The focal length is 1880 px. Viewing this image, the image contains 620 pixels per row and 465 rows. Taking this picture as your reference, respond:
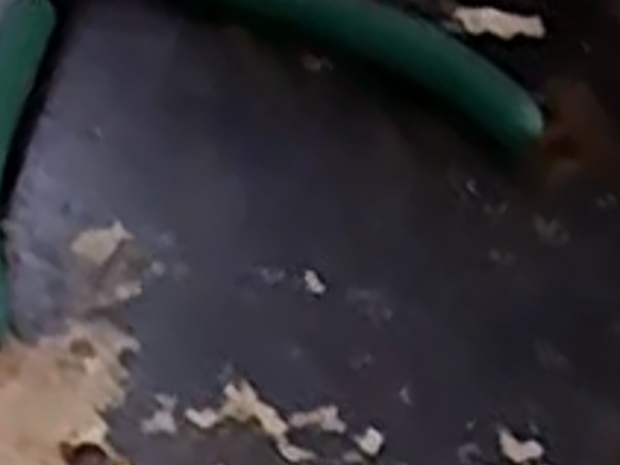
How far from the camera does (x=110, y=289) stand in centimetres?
39.1

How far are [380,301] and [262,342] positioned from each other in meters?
0.027

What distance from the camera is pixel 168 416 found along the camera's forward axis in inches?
14.48

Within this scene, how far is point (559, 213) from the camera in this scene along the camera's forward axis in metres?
0.403

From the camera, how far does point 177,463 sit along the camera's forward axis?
1.178 feet

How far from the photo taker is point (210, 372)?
0.375m

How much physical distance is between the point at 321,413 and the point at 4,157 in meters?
0.099

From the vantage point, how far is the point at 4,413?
36.9cm

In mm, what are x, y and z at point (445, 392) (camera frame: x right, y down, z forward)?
(27, 32, 372)

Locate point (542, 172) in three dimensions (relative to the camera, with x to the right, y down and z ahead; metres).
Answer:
(0.050, -0.013, 0.411)

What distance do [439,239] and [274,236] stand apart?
3.5 centimetres

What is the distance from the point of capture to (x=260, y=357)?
376mm

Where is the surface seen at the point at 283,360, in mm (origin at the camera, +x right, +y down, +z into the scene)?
(-5, 26, 377)

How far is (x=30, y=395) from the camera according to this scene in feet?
1.220

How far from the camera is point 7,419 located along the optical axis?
367 millimetres
